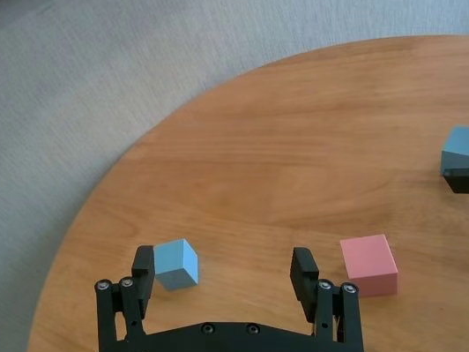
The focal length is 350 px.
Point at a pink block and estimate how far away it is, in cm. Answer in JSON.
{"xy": [367, 254], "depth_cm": 23.4}
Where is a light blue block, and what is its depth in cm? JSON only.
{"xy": [465, 152], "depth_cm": 25.8}
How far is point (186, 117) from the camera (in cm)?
50.3
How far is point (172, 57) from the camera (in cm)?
49.3
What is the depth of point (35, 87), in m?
0.410
